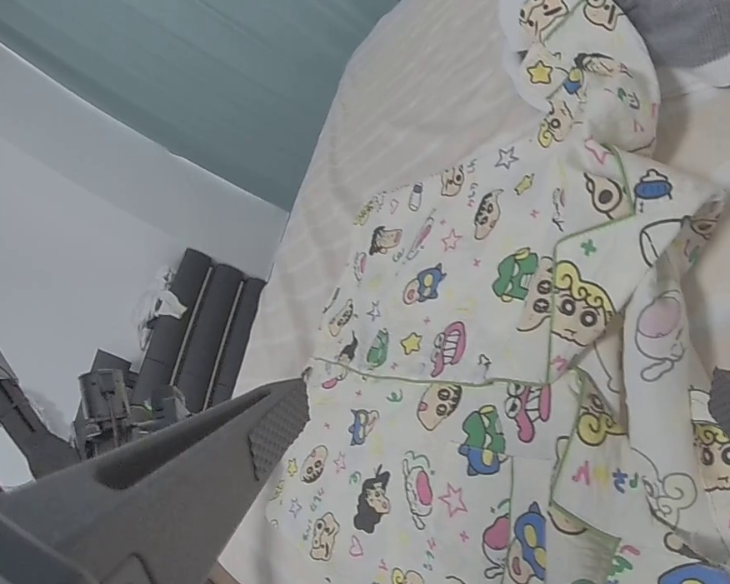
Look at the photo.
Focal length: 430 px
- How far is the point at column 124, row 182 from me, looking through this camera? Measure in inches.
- 86.7 in
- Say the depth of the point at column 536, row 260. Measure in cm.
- 31.6 cm
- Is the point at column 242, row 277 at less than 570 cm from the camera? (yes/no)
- Yes
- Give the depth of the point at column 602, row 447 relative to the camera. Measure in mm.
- 197 mm
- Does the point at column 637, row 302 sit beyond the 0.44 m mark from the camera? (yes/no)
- No
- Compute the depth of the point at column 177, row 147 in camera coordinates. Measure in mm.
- 2335 mm
